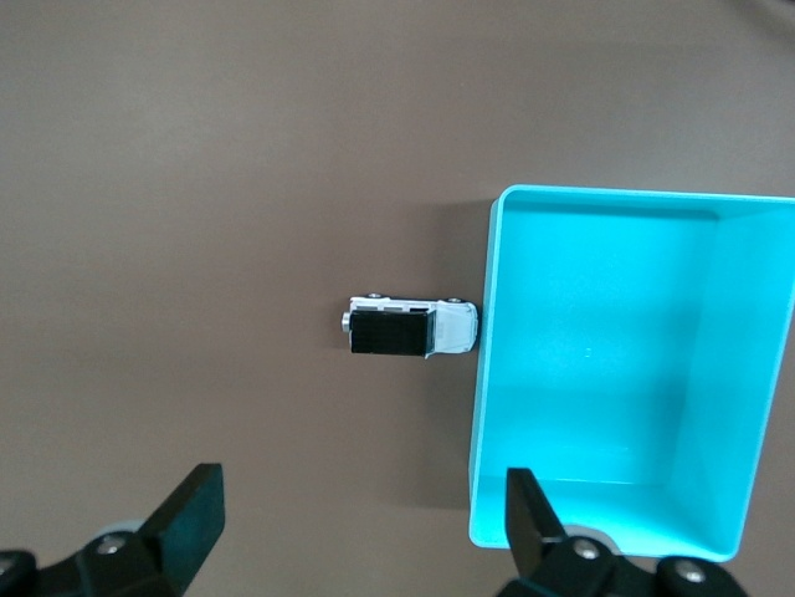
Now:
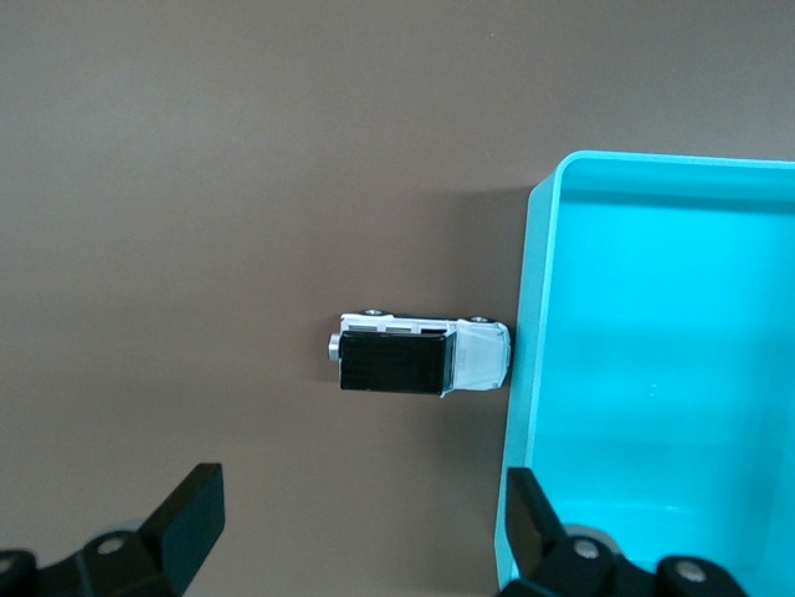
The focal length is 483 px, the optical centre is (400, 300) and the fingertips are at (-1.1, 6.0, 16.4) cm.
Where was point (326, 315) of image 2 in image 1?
[337, 297]
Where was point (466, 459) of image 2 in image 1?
[445, 403]
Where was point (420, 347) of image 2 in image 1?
[409, 322]
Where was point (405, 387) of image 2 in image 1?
[399, 351]
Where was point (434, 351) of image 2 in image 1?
[419, 324]
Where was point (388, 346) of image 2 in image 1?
[386, 321]
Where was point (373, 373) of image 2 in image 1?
[375, 341]
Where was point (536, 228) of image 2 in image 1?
[491, 235]
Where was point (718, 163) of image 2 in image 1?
[621, 193]
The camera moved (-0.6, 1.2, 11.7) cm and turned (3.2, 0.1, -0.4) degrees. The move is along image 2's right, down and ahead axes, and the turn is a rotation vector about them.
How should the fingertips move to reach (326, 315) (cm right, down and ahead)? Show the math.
In image 1: (337, 297)
Lens distortion: small, but the parallax is too slight for a reliable depth
Estimated depth ≈ 37.3 cm
Right of the camera = (x - centre x) * depth / focal length = (326 - 400) * 37.3 / 483 = -5.7 cm
Down from the camera = (y - centre y) * depth / focal length = (315 - 300) * 37.3 / 483 = 1.2 cm
Offset = (right, down, depth) - fingertips = (-5.7, 1.2, 37.3) - (-1.1, 6.0, 16.4) = (-4.6, -4.8, 20.9) cm
If I closed now, would that point be between the fingertips? no
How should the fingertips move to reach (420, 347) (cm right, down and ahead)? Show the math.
In image 1: (409, 322)
Lens distortion: small
Without the rotation = (409, 322) rotated by (-3.2, -0.1, 0.4) degrees = (408, 349)
Parallax in x = 408 - 420 = -12 px
Pixels from centre = 408 - 400 = 8 px
Depth = (focal length * move right - pixels from centre * move ahead) / parallax = (483 * (-0.6) - 8 * 11.7) / (-12) = (-289.8 - 93.6) / (-12) = -383.4 / (-12) = 31.9 cm
Right of the camera = (x - centre x) * depth / focal length = (420 - 400) * 31.9 / 483 = 1.3 cm
Down from the camera = (y - centre y) * depth / focal length = (347 - 300) * 31.9 / 483 = 3.1 cm
Offset = (right, down, depth) - fingertips = (1.3, 3.1, 31.9) - (-1.1, 6.0, 16.4) = (2.4, -2.9, 15.5) cm
If I closed now, would that point be between the fingertips? no
